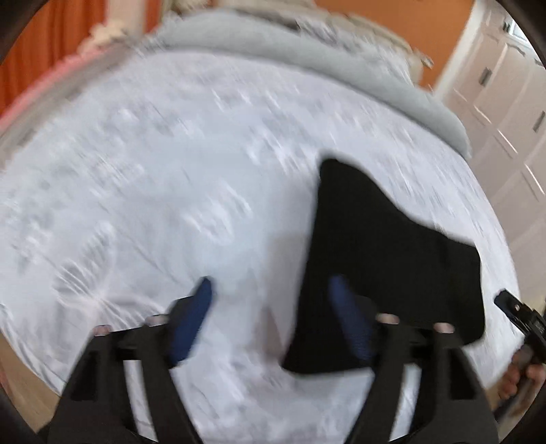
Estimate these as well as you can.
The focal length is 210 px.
Guess how far the surface at (143, 237) is from the lens. (Unit: meters)
0.200
Of the surface at (286, 393) and the surface at (129, 193), is the latter farther from the camera? Write 1 for yes and 0 for no.
1
If I'm looking through this camera, how far away is the surface at (411, 169)? (Unit: meters)
0.421
in the picture how much farther away the surface at (144, 138) is than the surface at (361, 184)
(Unit: meters)
0.063
What's the depth of the surface at (110, 238) in this frame? (Unit: meters)
0.188
